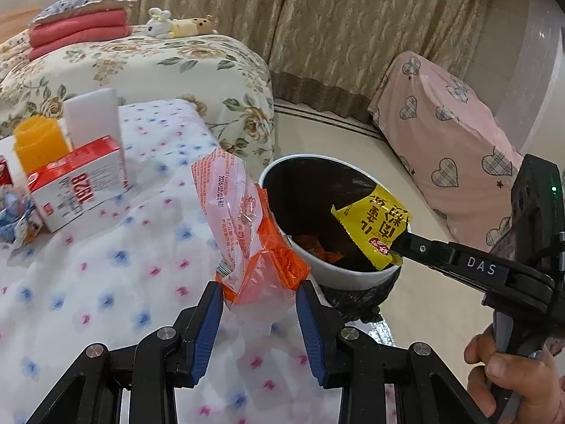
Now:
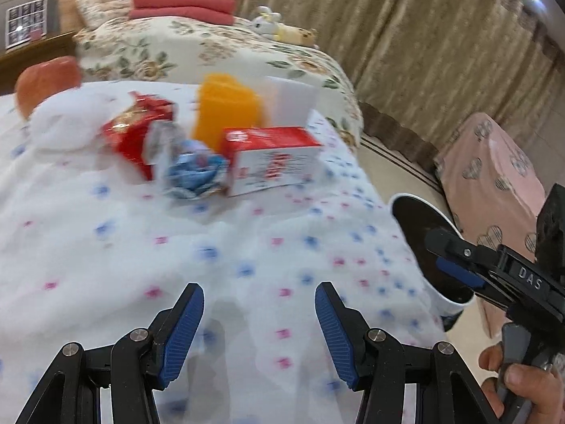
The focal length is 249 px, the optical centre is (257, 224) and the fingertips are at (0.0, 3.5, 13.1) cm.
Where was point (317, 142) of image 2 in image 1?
[113, 149]
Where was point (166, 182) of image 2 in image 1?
out of view
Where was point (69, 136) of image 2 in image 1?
out of view
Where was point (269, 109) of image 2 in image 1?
[68, 134]
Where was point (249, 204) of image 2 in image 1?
[58, 237]
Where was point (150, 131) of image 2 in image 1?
out of view
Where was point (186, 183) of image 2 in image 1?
[7, 236]
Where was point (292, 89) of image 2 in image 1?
[81, 104]
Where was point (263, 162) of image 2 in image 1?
[66, 190]
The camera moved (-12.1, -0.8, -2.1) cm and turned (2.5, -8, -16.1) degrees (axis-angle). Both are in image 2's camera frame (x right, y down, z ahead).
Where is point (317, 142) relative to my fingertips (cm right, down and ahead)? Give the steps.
Same point in image 1: (113, 149)
Lens distortion: too large to triangulate
Depth ≈ 20.9 cm
Right of the camera ≈ 5.3 cm
Down from the camera ≈ -7.3 cm
Offset = (right, down, depth) - fingertips = (5.3, -7.3, 20.9) - (0.0, 3.5, 13.1) = (5.3, -10.8, 7.8) cm
If I closed now, would that point be between the fingertips? no
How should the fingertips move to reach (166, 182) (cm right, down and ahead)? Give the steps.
Same point in image 1: out of view, so can't triangulate
Depth ≈ 16.5 cm
Right of the camera ≈ -6.4 cm
Down from the camera ≈ -2.9 cm
Offset = (right, down, depth) - fingertips = (-6.4, -2.9, 16.5) - (0.0, 3.5, 13.1) = (-6.4, -6.4, 3.4) cm
If I closed now, would that point be between the fingertips? no
